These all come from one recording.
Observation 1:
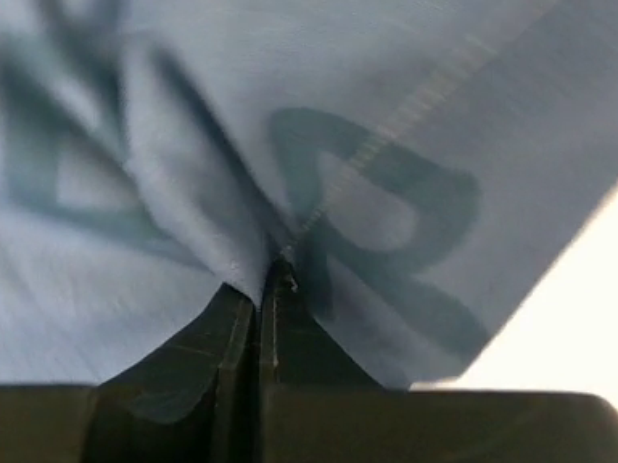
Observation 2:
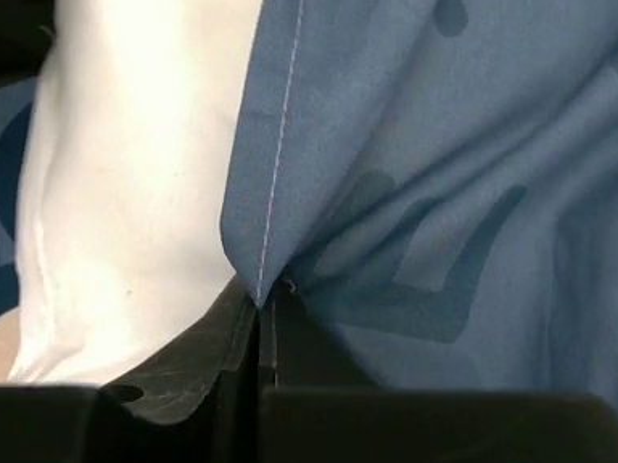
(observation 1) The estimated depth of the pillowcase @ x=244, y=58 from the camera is 12.7cm.
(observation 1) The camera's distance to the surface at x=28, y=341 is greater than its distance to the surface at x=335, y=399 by 12.2cm.
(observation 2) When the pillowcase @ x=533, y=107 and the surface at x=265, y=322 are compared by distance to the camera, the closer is the surface at x=265, y=322.
